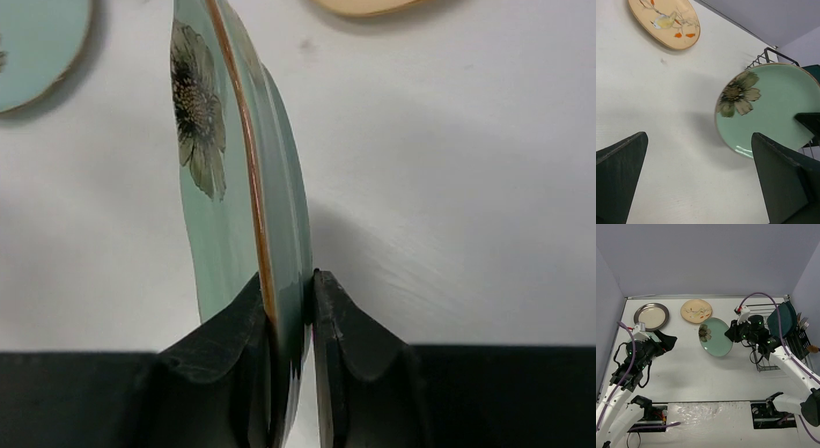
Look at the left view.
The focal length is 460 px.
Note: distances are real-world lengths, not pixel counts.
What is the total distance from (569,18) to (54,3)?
0.503 metres

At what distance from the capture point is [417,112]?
0.370 m

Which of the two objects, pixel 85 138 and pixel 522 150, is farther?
pixel 85 138

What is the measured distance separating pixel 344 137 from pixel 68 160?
272 mm

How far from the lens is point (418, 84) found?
0.375 metres

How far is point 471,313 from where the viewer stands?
0.327 metres

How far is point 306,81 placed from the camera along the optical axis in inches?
15.75

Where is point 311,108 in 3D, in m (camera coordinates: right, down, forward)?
(0.012, -0.100, 0.393)

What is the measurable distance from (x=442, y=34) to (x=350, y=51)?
0.257 ft

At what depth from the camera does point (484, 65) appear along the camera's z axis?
0.365 meters

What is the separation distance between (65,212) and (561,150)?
1.409 ft

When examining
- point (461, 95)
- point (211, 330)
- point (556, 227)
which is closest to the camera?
point (211, 330)

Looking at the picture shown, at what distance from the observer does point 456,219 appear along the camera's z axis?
1.128ft

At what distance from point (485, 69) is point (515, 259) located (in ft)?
0.509

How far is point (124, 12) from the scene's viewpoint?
46.7 cm

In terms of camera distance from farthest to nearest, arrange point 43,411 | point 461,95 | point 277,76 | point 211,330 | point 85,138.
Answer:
point 85,138
point 277,76
point 461,95
point 211,330
point 43,411

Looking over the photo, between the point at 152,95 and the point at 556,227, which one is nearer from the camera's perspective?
the point at 556,227

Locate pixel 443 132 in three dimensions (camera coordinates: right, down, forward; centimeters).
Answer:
(11.6, -7.3, 36.1)

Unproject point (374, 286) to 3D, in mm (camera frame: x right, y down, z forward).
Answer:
(58, 47, 347)

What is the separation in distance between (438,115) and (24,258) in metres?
0.397

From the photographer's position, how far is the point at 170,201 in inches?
15.94

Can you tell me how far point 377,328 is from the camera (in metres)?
0.093

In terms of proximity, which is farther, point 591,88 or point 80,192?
point 80,192
